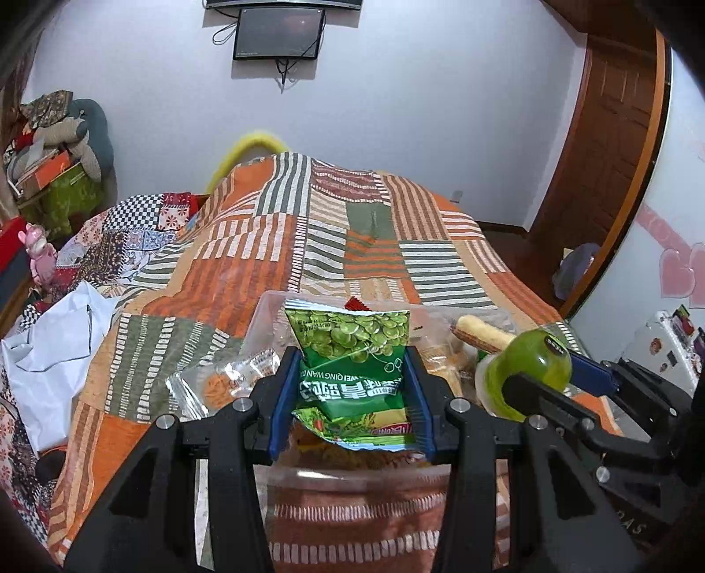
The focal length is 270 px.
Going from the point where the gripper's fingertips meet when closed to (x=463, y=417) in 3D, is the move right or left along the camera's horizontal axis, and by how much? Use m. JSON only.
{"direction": "right", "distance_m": 0.033}

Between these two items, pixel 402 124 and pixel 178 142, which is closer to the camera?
pixel 178 142

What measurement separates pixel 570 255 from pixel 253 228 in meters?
1.84

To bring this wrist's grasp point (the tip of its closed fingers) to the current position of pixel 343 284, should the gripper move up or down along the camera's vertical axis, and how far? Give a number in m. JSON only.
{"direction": "up", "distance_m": 0.035}

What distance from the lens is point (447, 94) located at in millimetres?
1196

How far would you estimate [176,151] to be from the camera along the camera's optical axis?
3.520 ft

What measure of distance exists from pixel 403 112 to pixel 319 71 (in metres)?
0.51

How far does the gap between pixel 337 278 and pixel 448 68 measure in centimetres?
145.7

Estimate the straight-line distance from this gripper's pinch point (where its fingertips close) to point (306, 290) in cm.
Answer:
28.4

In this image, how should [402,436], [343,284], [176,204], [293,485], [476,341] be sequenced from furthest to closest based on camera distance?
[176,204] > [343,284] > [476,341] > [293,485] > [402,436]

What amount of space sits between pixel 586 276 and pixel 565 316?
0.24 m

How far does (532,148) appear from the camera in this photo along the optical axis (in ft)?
4.97

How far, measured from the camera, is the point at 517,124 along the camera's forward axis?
53.79 inches

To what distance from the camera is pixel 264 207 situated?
1.569 ft

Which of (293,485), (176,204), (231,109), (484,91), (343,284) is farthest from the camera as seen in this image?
(484,91)

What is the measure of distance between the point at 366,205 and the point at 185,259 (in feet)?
1.28

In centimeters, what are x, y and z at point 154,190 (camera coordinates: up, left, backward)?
(53.2, 111.5, -115.7)

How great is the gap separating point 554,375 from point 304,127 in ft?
4.71

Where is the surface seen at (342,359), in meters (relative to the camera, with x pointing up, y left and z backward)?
(-0.029, 0.004, -0.102)

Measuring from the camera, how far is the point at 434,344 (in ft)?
0.70

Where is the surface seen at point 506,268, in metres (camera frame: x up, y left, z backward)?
(0.033, -0.317, -0.497)

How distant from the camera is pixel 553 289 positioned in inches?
58.38

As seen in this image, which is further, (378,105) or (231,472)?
(378,105)

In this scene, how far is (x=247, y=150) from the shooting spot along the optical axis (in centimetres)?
118.4

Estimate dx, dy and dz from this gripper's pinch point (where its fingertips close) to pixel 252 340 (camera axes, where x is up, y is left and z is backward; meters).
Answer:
(-0.008, 0.076, -0.063)

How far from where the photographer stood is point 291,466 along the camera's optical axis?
0.400 ft

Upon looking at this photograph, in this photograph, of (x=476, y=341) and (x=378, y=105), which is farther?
(x=378, y=105)
